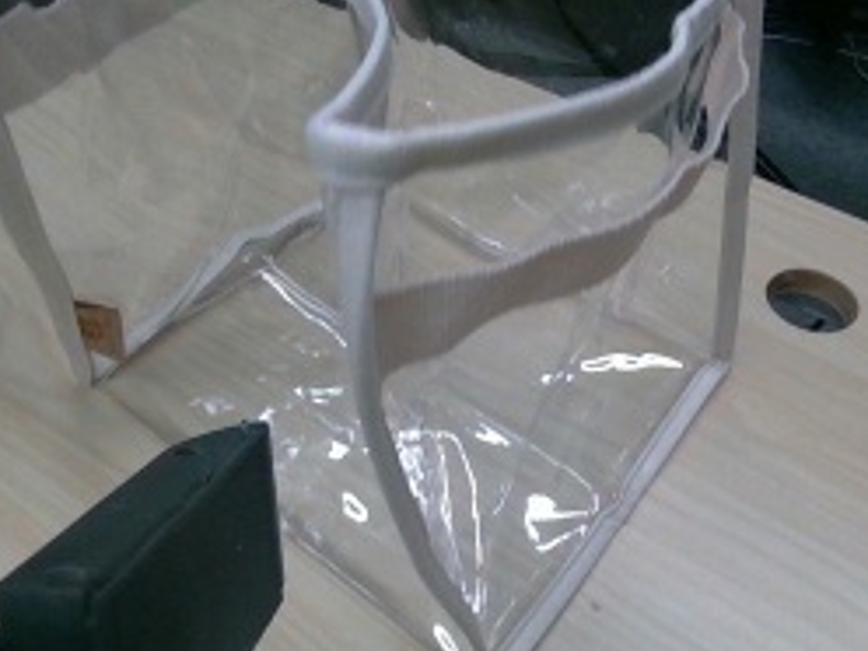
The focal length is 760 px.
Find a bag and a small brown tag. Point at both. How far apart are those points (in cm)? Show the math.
Bag: pixel (372, 246), depth ≈ 15.0 cm
Small brown tag: pixel (99, 323), depth ≈ 32.7 cm
Difference across the image ≈ 15.6 cm
Depth difference = 32.7 - 15.0 = 17.7 cm
Straight-line distance = sqrt(difference across the image^2 + depth difference^2) = sqrt(15.6^2 + 17.7^2) = 23.6 cm
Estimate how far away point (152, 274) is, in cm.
40.8
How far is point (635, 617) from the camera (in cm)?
29.7
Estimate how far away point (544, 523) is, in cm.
32.1
